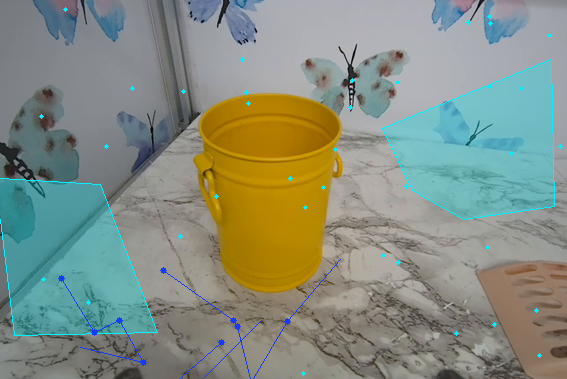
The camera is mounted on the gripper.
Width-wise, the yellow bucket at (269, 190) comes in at 0.087 m.
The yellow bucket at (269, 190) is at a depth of 0.181 m.
